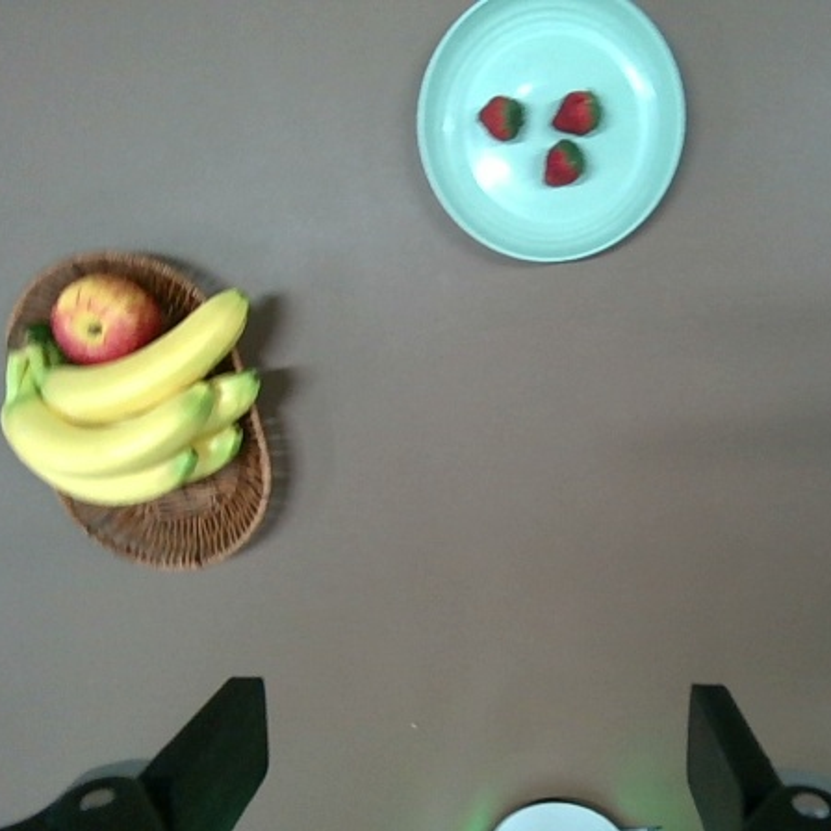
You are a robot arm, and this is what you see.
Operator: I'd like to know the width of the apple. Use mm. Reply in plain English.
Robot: The apple is roughly 76 millimeters across.
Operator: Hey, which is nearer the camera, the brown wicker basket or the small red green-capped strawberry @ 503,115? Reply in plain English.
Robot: Measured from the camera, the closer of the brown wicker basket and the small red green-capped strawberry @ 503,115 is the small red green-capped strawberry.
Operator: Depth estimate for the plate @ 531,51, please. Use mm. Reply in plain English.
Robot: The plate @ 531,51 lies at roughly 541 millimeters from the camera.
